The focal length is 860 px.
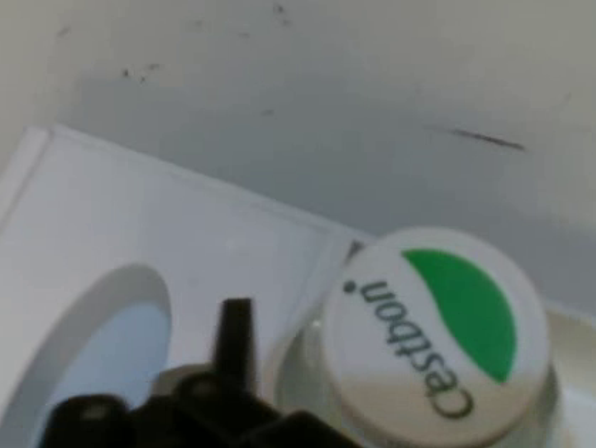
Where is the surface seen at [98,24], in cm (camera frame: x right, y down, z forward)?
(-9.0, -9.0, 38.3)

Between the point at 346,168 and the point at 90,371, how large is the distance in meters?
0.126

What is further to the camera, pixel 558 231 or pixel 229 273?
pixel 558 231

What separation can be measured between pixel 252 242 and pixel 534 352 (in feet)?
0.394

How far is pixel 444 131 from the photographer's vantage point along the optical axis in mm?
347

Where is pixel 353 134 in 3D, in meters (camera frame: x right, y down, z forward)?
(0.023, -0.037, 0.350)

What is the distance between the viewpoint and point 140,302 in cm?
27.4

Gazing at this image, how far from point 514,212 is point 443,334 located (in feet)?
0.642

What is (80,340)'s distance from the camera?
0.887 ft

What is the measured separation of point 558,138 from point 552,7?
0.203 ft

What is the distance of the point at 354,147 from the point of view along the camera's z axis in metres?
0.348

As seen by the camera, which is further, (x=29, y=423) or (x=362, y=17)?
(x=362, y=17)

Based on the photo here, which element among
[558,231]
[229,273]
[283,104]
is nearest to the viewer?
[229,273]

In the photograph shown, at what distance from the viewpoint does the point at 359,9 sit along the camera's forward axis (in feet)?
1.222

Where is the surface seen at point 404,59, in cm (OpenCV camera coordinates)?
(4.5, -7.0, 36.1)

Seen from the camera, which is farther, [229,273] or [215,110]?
[215,110]

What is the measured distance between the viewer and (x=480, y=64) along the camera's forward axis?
14.02 inches

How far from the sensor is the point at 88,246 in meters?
0.256

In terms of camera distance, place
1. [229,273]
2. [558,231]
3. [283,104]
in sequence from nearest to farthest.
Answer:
[229,273], [558,231], [283,104]

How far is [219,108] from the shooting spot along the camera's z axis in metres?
0.361

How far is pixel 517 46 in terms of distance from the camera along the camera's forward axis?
0.357 metres

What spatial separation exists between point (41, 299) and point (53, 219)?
0.025 metres

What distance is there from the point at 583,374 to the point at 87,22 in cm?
25.4
